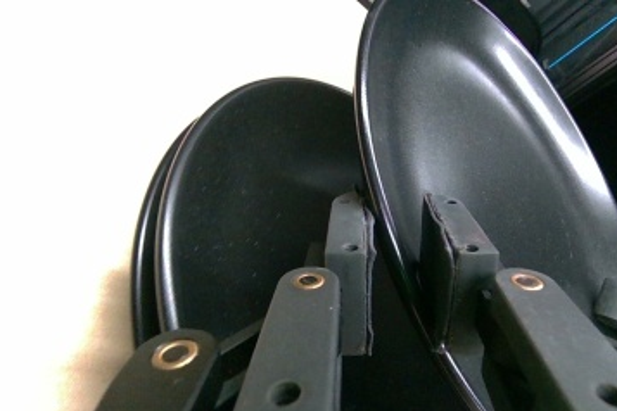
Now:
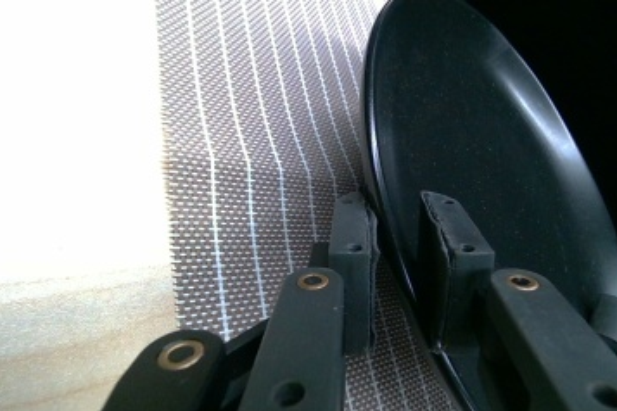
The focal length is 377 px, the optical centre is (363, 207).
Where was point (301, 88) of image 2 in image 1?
hidden
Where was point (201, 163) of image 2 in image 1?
hidden
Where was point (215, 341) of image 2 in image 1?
on the gripper
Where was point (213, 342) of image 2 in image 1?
on the gripper
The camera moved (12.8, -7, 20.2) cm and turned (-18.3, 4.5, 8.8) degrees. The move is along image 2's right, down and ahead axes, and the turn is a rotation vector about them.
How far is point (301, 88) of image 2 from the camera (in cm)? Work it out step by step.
Match in image 1: hidden, so can't triangulate
Depth ~ 17.5 cm
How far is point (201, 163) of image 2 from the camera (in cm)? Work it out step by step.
Match in image 1: hidden, so can't triangulate
Depth ~ 12.3 cm
